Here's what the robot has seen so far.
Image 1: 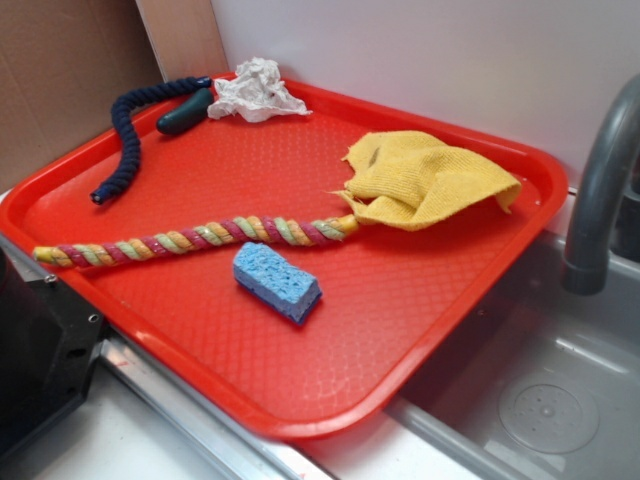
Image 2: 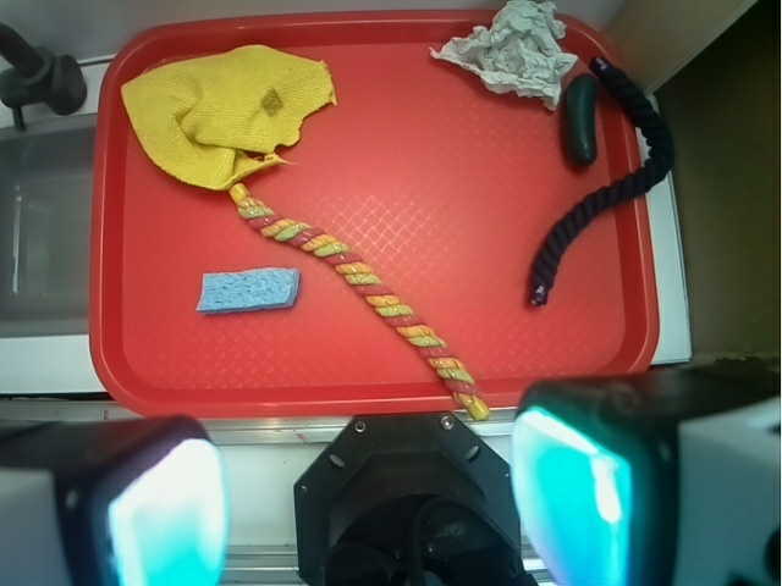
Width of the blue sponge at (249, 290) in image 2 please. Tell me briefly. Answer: I'd put it at 1.1 inches.
